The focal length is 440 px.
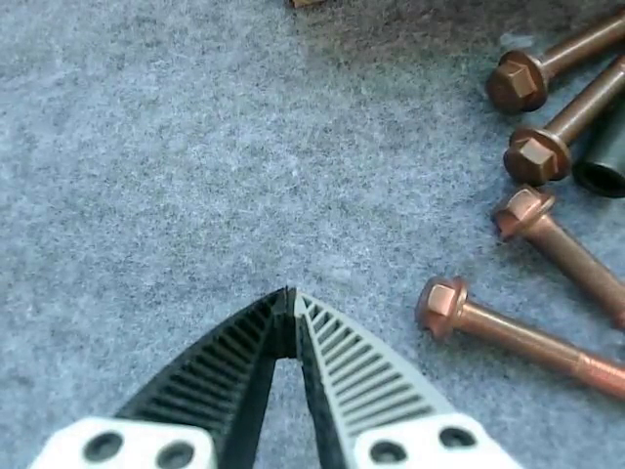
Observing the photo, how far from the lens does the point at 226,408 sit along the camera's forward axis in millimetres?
85

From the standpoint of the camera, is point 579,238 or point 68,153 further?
point 68,153

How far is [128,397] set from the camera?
14.7 centimetres

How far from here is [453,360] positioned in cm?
13.8

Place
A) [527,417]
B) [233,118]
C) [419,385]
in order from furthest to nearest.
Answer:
[233,118]
[527,417]
[419,385]

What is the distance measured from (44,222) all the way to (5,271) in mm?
22

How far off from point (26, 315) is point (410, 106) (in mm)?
153

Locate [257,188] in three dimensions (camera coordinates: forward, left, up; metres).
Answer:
(0.153, 0.019, 0.016)

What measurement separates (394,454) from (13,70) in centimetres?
19.5

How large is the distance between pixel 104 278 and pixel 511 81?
14.9 cm

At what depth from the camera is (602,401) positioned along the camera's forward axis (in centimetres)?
13.1

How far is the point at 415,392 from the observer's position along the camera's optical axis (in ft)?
0.284

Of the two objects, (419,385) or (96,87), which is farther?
(96,87)

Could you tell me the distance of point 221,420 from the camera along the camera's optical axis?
0.082 metres

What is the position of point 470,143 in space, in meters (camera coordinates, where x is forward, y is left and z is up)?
(0.150, -0.054, 0.031)

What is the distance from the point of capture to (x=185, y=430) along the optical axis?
0.243 ft

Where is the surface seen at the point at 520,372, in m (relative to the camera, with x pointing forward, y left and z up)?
(0.135, -0.064, -0.043)

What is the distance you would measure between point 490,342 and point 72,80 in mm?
176

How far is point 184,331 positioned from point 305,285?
0.044 meters

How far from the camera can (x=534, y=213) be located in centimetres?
12.7

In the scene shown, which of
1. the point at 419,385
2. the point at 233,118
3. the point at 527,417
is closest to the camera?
the point at 419,385

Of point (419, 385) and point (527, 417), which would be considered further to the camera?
point (527, 417)

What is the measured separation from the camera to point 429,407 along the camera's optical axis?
0.083 meters
